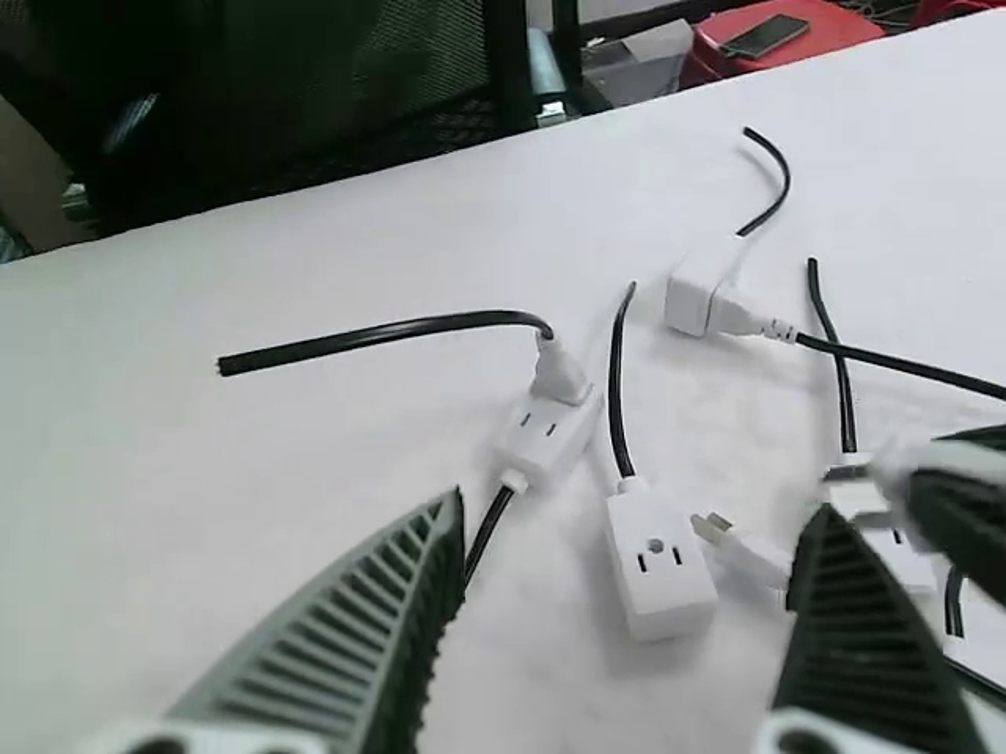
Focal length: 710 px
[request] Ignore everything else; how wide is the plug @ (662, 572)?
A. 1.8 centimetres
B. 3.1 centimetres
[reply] B
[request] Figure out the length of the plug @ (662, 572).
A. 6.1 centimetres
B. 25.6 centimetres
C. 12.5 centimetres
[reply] A
